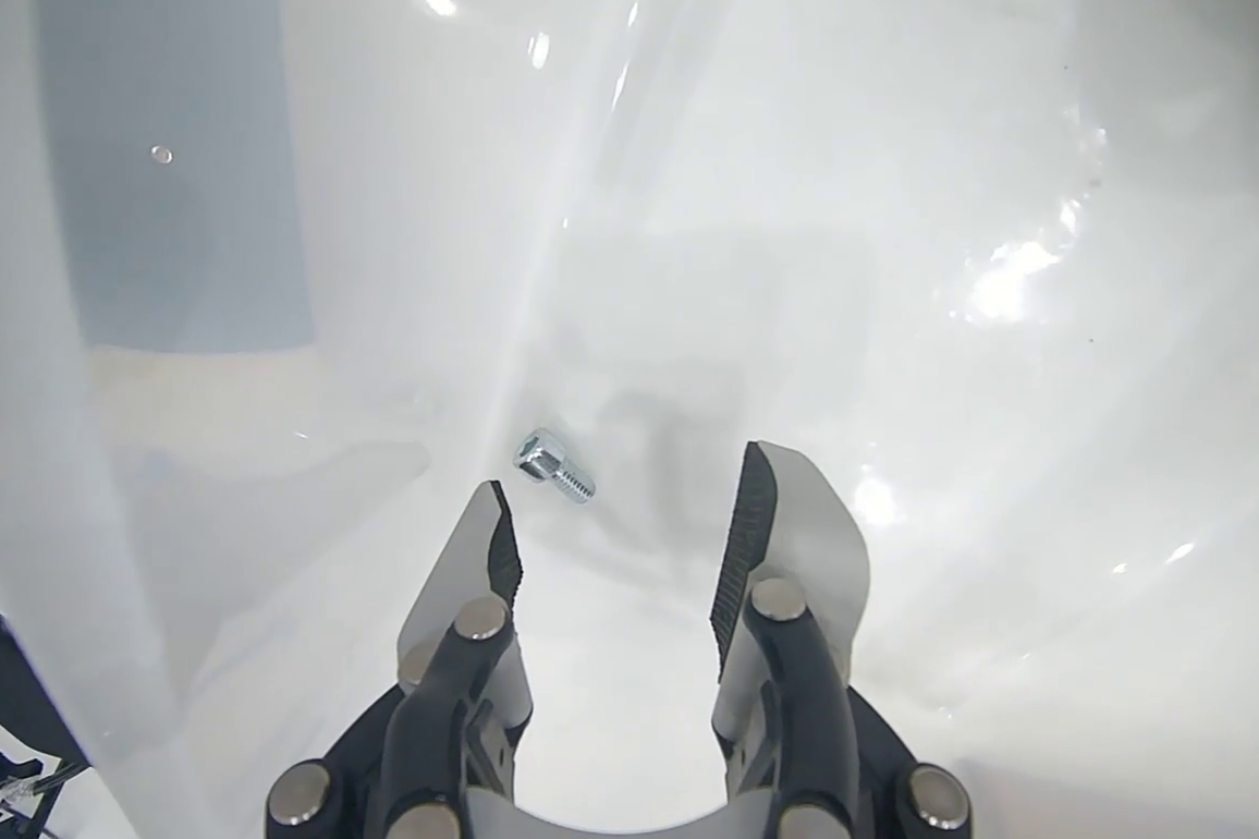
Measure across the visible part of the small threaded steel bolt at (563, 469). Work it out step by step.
Actual size ≈ 2.3 cm
Opposite edges: (523, 443), (595, 490)
Apparent size = √((595 − 523)² + (490 − 443)²) = 86 px
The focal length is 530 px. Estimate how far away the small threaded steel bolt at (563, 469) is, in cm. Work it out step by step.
Depth = focal length × actual size / apparent size = 530 × 2.3 / 86 = 14.2 cm
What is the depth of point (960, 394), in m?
0.117
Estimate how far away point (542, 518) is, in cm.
15.7
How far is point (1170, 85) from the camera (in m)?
0.081
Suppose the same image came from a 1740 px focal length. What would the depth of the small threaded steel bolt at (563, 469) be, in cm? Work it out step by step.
Depth = focal length × actual size / apparent size = 1740 × 2.3 / 86 = 46.5 cm
